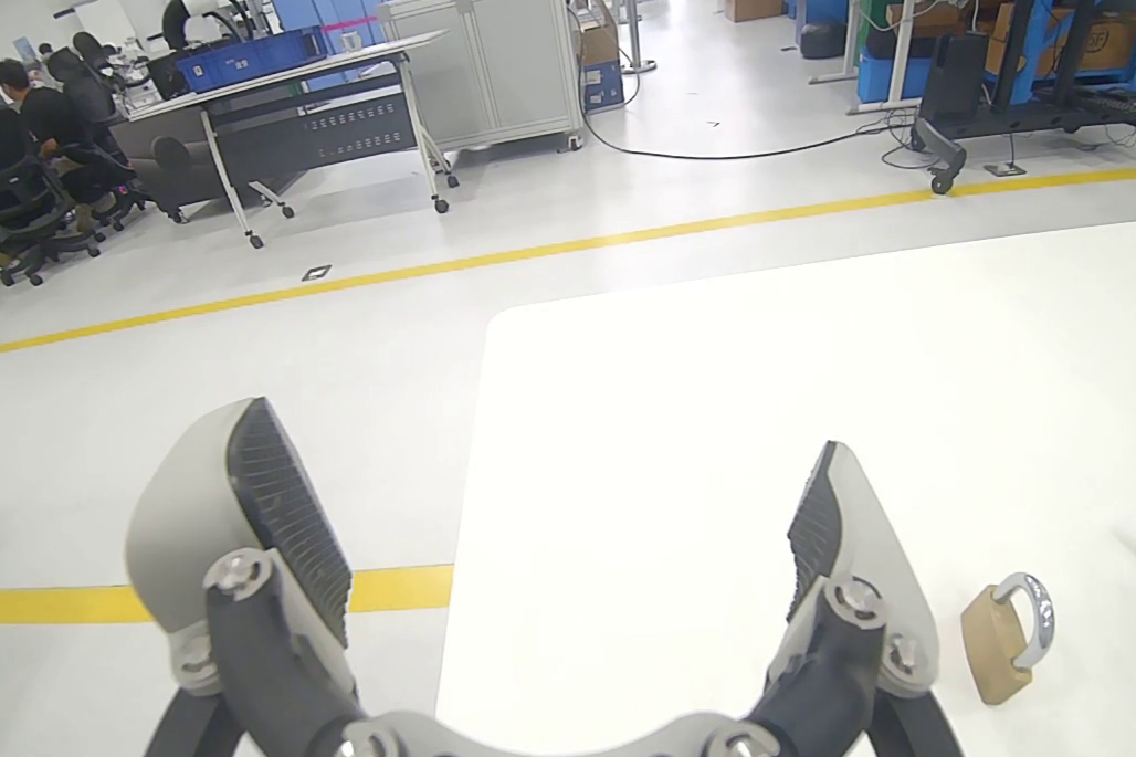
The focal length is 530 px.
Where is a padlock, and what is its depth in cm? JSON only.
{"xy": [1007, 642], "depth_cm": 23.5}
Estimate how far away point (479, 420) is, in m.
0.43
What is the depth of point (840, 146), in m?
2.42
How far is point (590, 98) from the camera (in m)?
3.60
